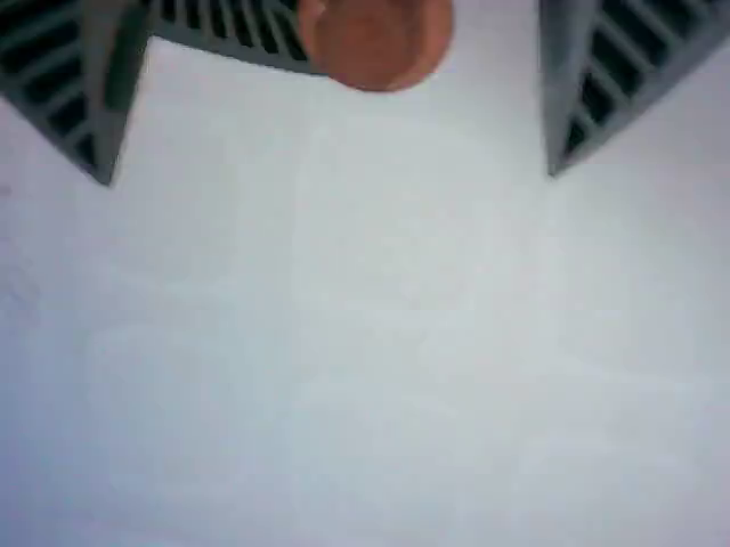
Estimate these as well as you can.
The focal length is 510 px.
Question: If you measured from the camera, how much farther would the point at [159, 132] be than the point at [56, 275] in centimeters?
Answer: 4.1 cm.

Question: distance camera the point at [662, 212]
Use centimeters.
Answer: 35.5 cm.

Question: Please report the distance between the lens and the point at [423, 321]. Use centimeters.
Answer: 29.1 cm.

